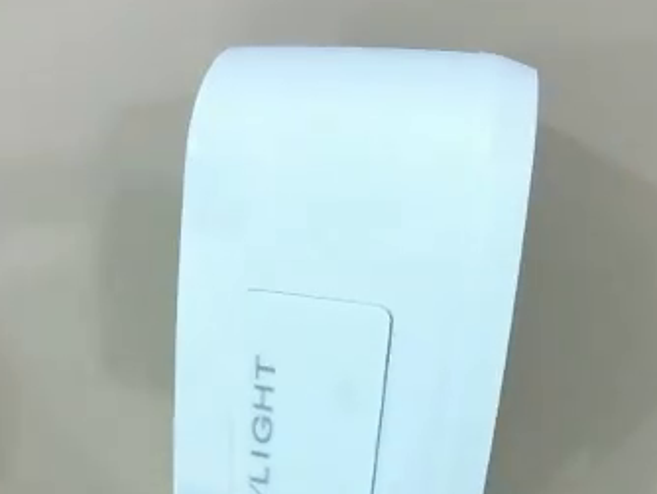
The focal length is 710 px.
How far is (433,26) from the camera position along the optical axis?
150 mm

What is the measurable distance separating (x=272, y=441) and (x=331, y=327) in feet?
0.059

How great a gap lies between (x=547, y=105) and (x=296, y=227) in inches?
3.33

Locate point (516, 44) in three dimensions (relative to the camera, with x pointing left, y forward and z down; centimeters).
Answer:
(-4.0, 14.7, -4.5)

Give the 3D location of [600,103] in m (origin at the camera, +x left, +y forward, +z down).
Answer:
(-0.059, 0.146, -0.032)

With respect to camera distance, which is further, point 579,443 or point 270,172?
point 579,443

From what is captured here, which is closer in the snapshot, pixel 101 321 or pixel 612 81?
pixel 612 81

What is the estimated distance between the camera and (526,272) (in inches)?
6.07

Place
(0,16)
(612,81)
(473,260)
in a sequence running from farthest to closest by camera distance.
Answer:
(0,16), (612,81), (473,260)

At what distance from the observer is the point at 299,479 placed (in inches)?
3.59

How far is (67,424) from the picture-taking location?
0.592 feet

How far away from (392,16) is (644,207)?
69mm

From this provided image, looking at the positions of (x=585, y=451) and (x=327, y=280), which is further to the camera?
(x=585, y=451)

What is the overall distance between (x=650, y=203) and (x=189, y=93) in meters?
0.107

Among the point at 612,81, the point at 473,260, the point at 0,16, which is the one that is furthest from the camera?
the point at 0,16

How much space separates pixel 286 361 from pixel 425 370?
1.8 centimetres

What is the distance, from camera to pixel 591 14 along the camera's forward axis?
143 millimetres

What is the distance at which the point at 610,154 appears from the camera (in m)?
0.147

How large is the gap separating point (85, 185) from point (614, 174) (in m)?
0.124

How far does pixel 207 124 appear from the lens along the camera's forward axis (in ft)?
0.288

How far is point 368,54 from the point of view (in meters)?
0.091

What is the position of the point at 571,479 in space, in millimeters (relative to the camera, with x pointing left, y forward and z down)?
(-59, 160, 55)

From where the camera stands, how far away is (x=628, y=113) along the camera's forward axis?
0.476ft
